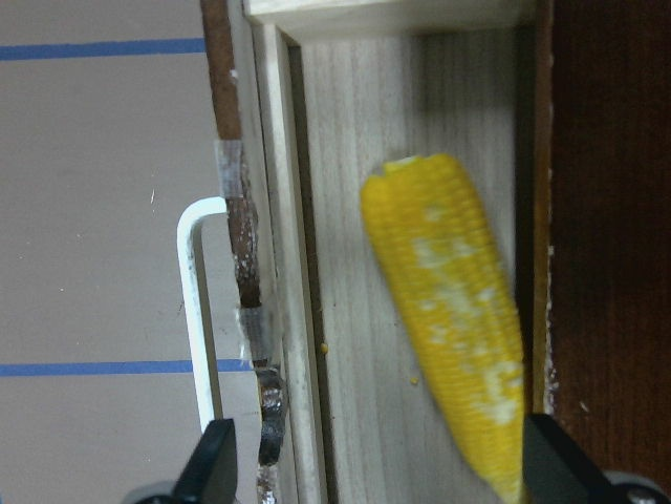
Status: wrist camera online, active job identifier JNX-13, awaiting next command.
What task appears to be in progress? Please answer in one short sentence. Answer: The gripper appears to be reaching into an open drawer to pick up or put down a yellow corn cob.
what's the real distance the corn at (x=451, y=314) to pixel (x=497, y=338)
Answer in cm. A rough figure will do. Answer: 2 centimeters
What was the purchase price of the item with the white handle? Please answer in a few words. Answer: Cannot be determined from the photo.
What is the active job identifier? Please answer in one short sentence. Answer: The active job identifier is JNX-13.
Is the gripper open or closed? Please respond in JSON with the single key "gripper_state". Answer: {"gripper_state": "open"}
